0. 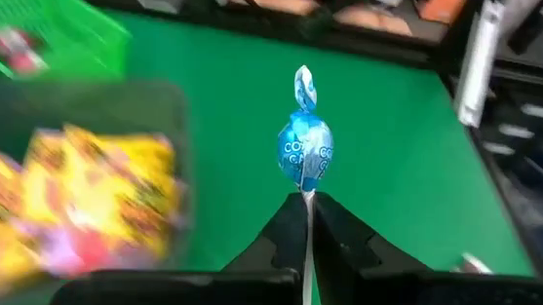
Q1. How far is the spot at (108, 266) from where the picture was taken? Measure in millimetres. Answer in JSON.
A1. {"value_mm": 179}

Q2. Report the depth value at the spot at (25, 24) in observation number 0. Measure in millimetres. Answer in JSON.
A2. {"value_mm": 351}

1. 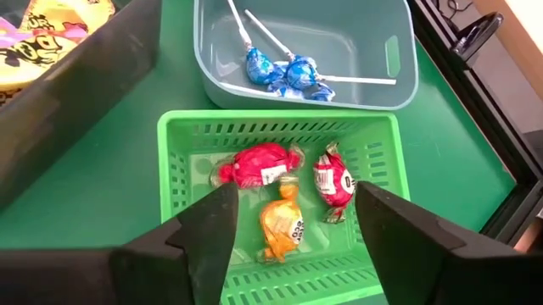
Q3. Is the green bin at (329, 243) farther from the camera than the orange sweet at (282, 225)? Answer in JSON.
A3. {"value": true}

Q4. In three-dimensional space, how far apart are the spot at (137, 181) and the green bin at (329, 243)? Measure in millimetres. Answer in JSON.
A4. {"value_mm": 148}

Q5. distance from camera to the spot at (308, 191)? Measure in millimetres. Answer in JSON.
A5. {"value_mm": 217}

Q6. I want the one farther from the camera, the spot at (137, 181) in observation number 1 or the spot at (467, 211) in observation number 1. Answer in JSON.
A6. {"value": "spot at (467, 211) in observation number 1"}

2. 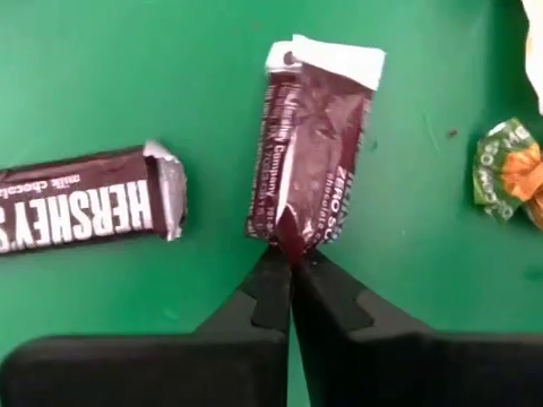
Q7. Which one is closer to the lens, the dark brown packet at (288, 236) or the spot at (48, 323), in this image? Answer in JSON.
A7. {"value": "dark brown packet at (288, 236)"}

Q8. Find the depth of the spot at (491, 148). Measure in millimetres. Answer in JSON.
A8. {"value_mm": 107}

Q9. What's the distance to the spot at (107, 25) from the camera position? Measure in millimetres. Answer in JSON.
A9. {"value_mm": 114}

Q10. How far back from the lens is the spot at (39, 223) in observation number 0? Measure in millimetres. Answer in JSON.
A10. {"value_mm": 191}

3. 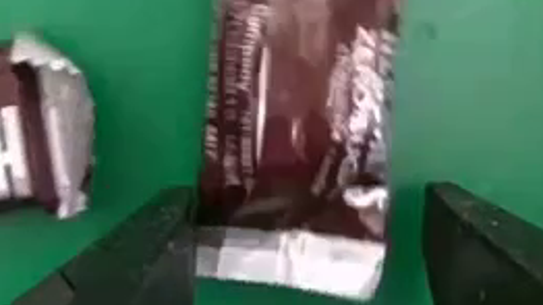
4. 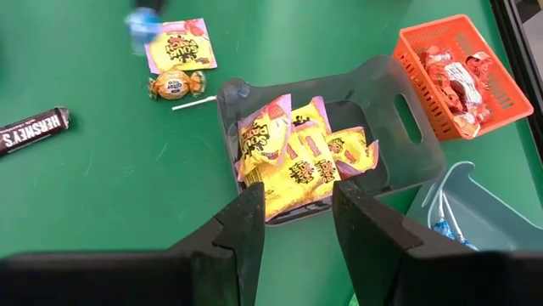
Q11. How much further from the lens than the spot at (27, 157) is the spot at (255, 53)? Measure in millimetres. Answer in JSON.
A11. {"value_mm": 82}

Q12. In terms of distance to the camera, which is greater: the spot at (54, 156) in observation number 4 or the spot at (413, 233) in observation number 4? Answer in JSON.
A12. {"value": "spot at (54, 156) in observation number 4"}

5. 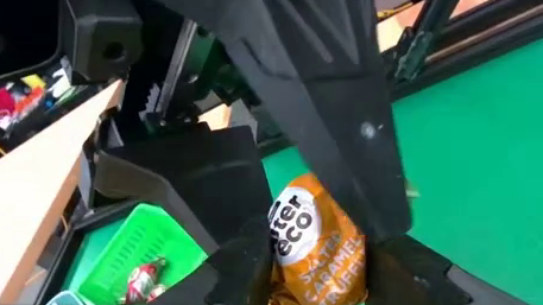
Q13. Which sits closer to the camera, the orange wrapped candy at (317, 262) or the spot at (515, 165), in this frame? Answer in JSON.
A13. {"value": "orange wrapped candy at (317, 262)"}

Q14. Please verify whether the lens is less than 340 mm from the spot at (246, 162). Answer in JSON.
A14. {"value": true}

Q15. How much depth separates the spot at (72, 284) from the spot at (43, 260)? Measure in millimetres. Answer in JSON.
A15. {"value_mm": 94}

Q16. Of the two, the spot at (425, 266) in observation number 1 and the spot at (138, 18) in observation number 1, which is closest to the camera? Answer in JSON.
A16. {"value": "spot at (425, 266) in observation number 1"}

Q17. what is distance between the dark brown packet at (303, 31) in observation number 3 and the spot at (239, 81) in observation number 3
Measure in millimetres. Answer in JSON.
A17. {"value_mm": 12}

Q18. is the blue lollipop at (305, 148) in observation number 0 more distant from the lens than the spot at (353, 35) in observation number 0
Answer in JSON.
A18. {"value": false}

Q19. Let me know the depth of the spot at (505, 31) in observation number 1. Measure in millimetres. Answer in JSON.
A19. {"value_mm": 314}

